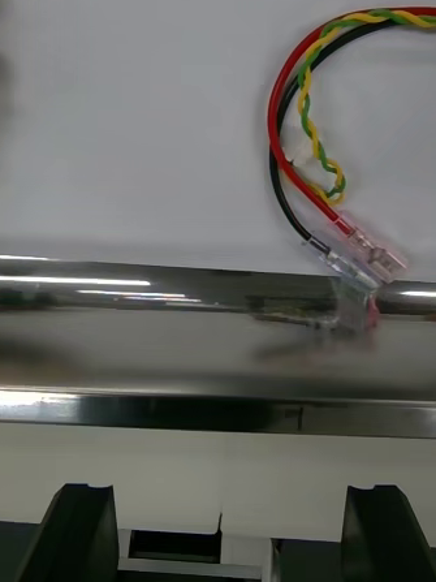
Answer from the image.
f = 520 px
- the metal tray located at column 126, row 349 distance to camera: 13 centimeters
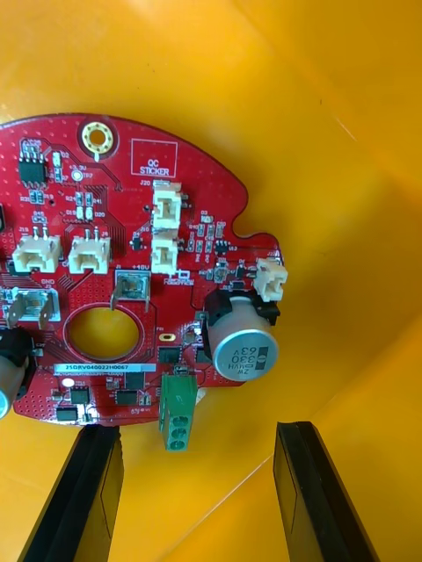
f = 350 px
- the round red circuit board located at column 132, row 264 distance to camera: 8 centimeters
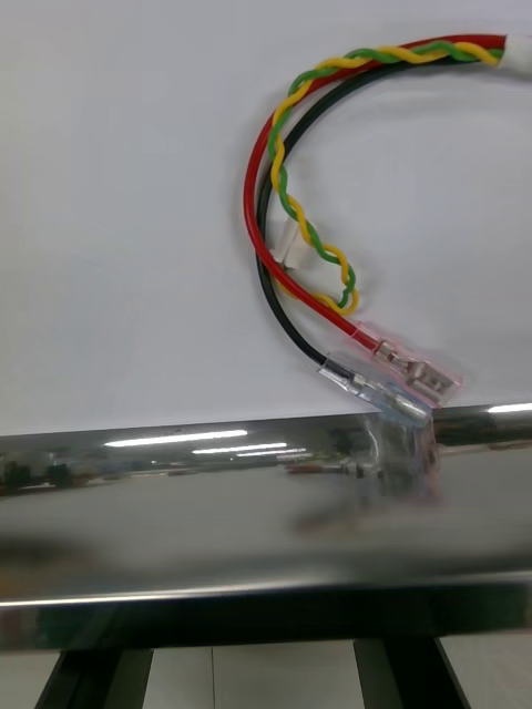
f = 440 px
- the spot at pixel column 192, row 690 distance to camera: 11 centimeters
